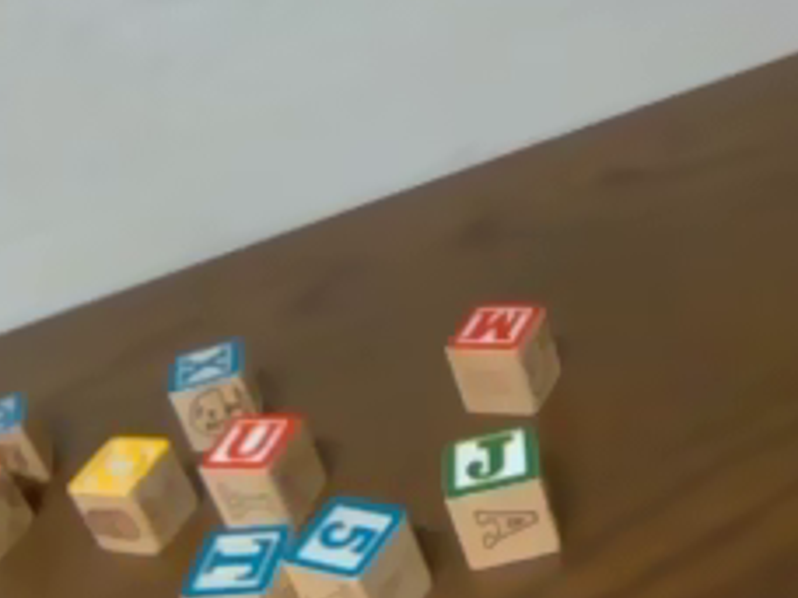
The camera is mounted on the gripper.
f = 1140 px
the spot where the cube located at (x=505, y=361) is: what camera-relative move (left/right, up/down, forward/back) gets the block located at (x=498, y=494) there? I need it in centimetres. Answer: right by 0.6, up by 3.8 and forward by 6.7
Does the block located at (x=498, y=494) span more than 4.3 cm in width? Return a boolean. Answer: False
